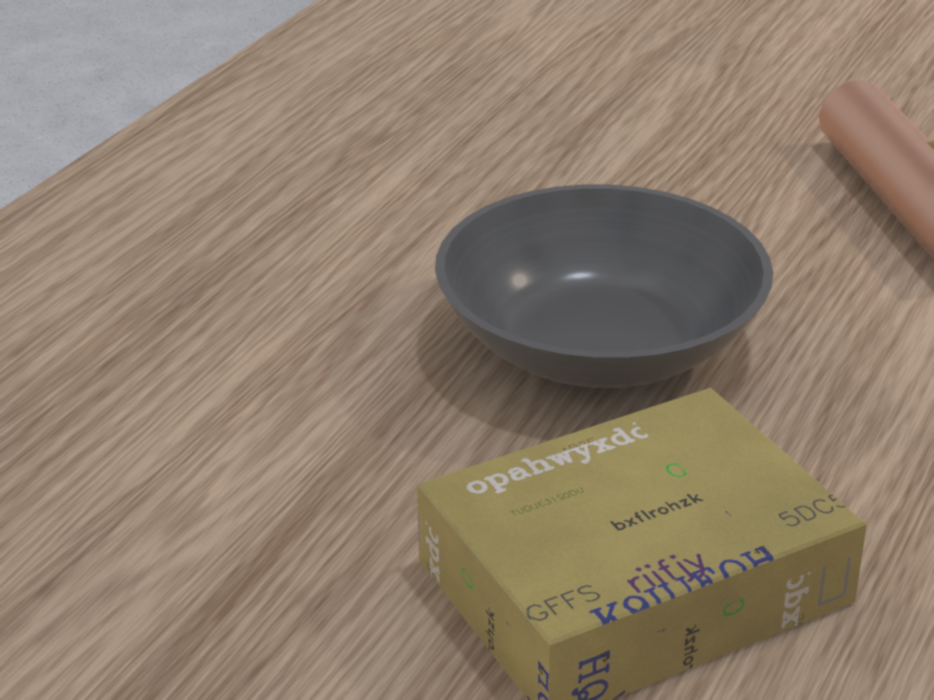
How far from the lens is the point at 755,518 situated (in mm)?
448

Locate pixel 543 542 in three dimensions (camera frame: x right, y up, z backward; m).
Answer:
(0.019, -0.048, -0.441)

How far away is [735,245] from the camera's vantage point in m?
0.568

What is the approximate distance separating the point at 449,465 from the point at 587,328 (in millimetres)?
80

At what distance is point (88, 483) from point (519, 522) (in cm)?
13.7

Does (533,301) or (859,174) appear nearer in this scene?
(533,301)

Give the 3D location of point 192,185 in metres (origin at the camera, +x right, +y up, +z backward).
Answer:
(-0.103, 0.062, -0.659)

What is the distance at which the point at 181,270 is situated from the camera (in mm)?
607

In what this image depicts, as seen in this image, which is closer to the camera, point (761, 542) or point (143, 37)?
point (761, 542)

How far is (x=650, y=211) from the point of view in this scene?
590 millimetres

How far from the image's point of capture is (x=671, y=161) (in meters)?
0.671

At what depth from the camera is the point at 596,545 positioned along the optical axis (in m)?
0.440

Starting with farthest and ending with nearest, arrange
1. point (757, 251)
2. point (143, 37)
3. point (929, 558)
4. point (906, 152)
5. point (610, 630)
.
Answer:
point (143, 37) > point (906, 152) > point (757, 251) > point (929, 558) > point (610, 630)

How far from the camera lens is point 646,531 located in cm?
44.4

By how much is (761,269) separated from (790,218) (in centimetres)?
9.2

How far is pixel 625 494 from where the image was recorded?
0.457 meters

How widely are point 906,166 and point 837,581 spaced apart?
0.213 metres
